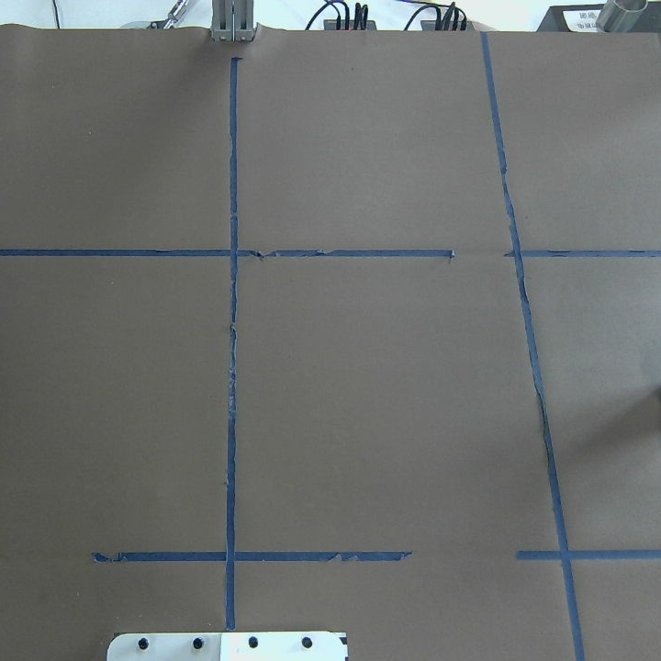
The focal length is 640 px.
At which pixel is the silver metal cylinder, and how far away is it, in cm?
(615, 16), 107.6 cm
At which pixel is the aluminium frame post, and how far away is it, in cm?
(232, 20), 98.9 cm
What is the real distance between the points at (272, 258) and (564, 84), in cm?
56.4
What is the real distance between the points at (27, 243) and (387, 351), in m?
0.524
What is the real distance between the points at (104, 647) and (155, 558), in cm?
10.8
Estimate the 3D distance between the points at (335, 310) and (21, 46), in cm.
66.2
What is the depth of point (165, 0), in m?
1.198
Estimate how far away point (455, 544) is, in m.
0.765
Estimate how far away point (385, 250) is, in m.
0.902
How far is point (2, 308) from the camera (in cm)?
86.6
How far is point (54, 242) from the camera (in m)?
0.902
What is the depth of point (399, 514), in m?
0.780
